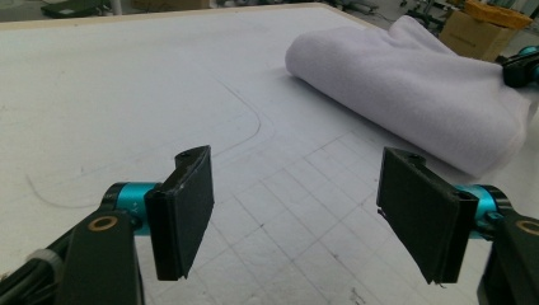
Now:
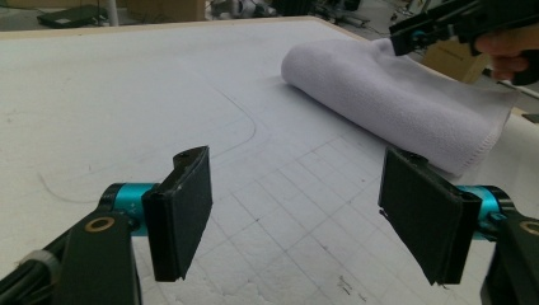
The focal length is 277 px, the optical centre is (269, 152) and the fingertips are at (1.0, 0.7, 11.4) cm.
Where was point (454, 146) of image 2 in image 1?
[474, 147]
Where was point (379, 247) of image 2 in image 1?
[394, 255]
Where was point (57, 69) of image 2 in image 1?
[51, 61]
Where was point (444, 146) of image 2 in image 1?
[463, 147]
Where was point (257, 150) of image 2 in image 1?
[262, 148]
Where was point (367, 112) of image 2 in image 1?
[379, 106]
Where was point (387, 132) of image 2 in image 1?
[400, 130]
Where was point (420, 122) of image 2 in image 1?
[436, 122]
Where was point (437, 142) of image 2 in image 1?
[456, 143]
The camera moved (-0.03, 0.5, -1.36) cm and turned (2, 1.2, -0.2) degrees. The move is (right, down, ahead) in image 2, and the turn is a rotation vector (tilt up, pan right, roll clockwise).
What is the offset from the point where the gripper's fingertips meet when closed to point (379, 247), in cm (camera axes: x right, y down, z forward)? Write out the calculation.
In image 1: (394, 255)
Lens distortion: small
Corrected for the turn = (394, 255) rotated by (-2, -1.2, 0.2) degrees = (388, 266)
Parallax in y = 266 - 247 = 19 px
Pixels from centre = 266 - 152 = 114 px
Depth = (focal length × move down - pixels from centre × move ahead) / parallax = (277 × 0.5 - 114 × (-1.36)) / 19 = (138.5 - (-155.04)) / 19 = 293.54 / 19 = 15.4 cm
Right of the camera = (x - centre x) × depth / focal length = (379 - 269) × 15.4 / 277 = 6.1 cm
Down from the camera = (y - centre y) × depth / focal length = (247 - 152) × 15.4 / 277 = 5.3 cm
From the fingertips = (right, down, depth) - fingertips = (6.1, 5.3, 15.4) - (1.0, 0.7, 11.4) = (5.1, 4.6, 4.0) cm
If I closed now, would that point be between the fingertips? no
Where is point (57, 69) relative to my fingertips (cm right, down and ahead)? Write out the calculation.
In image 1: (51, 61)
Lens distortion: small
Corrected for the turn = (51, 61) rotated by (-2, -1.2, 0.2) degrees = (44, 69)
Parallax in x = 44 - 57 = -13 px
Pixels from centre = 44 - 269 = -225 px
Depth = (focal length × move right - pixels from centre × move ahead) / parallax = (277 × (-0.03) - (-225) × (-1.36)) / (-13) = (-8.31 - 306) / (-13) = -314.31 / (-13) = 24.2 cm
Right of the camera ≈ -18.8 cm
Down from the camera ≈ -7.4 cm
From the fingertips = (right, down, depth) - fingertips = (-18.8, -7.4, 24.2) - (1.0, 0.7, 11.4) = (-19.8, -8.1, 12.8) cm
If I closed now, would that point be between the fingertips? no
